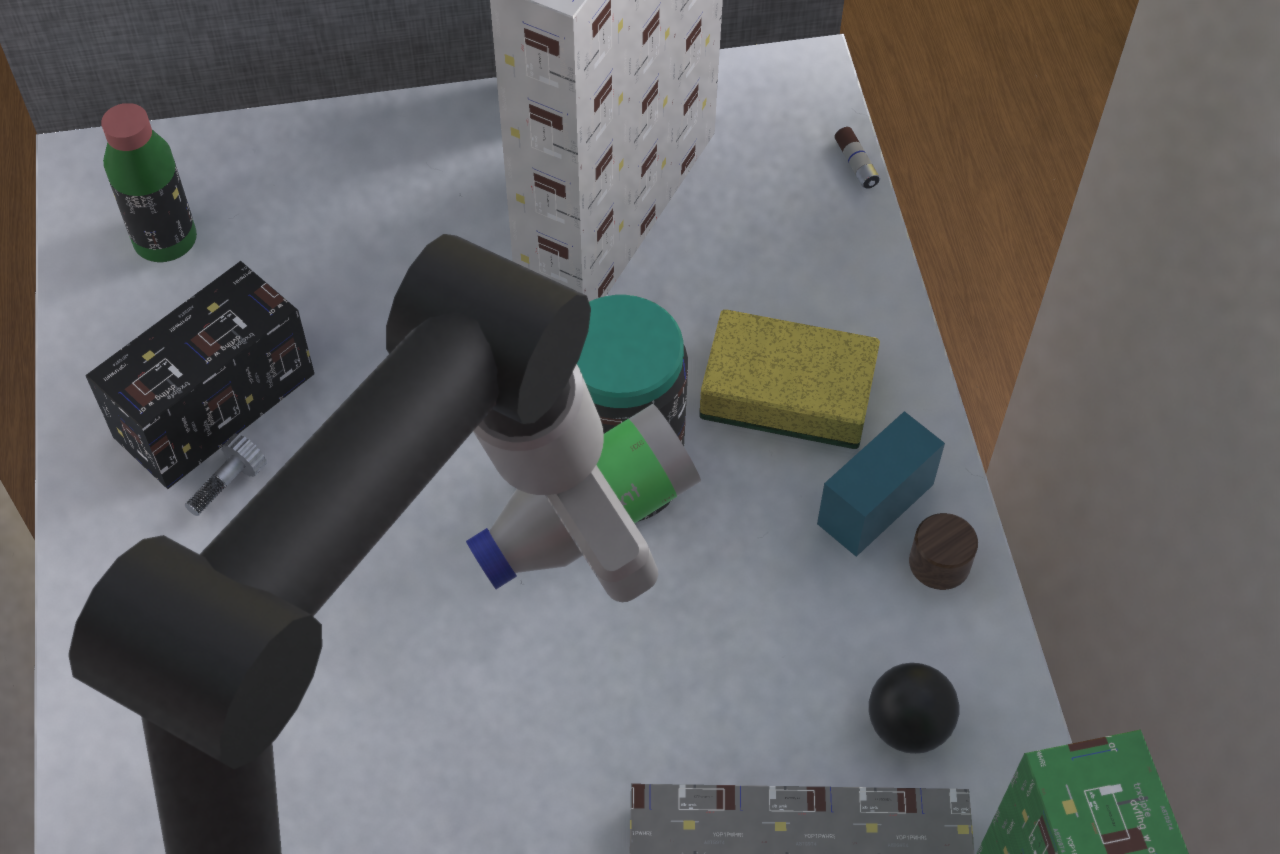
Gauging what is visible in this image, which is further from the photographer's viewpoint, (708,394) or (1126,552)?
(1126,552)

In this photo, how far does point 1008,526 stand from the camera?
2.01 m

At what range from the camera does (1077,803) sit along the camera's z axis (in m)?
0.83

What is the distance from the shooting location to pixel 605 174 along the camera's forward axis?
116.3 cm

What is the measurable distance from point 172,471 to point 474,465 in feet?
0.64

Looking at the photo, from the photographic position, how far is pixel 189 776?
638 millimetres

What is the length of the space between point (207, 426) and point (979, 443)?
46.99 inches

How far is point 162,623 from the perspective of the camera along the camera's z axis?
593mm

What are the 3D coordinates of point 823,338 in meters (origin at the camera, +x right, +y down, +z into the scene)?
(0.122, -0.059, 1.212)

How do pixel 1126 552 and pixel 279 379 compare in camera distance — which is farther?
pixel 1126 552

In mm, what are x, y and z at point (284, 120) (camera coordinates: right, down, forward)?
(-265, -228, 1356)

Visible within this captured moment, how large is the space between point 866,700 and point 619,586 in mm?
311

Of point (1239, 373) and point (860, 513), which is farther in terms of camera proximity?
point (1239, 373)

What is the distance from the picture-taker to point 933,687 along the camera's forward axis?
1.06m

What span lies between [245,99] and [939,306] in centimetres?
109.3

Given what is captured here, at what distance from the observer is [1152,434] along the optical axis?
1.55 m

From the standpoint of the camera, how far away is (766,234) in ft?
4.27
